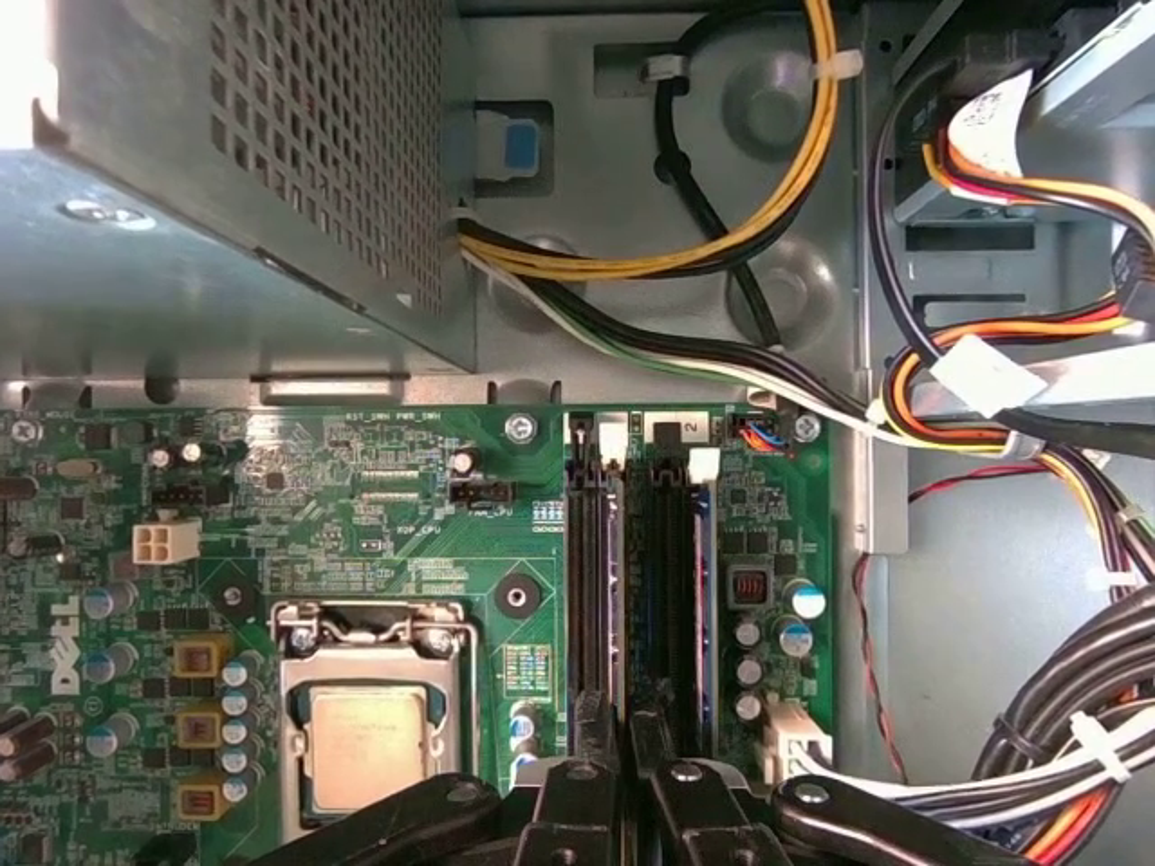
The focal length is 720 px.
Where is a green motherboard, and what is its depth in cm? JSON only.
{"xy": [363, 489], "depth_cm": 18.7}
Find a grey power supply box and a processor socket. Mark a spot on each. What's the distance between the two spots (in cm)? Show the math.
Grey power supply box: at (237, 163), depth ≈ 6.8 cm
Processor socket: at (370, 740), depth ≈ 18.0 cm
Gap across the image ≈ 10.4 cm
Depth gap = 18.0 - 6.8 = 11.2 cm
Total distance = √(gap across the image² + depth gap²) = √(10.4² + 11.2²) = 15.3 cm
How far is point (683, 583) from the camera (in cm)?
17.0
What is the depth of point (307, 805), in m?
0.18
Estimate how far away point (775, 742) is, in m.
0.16
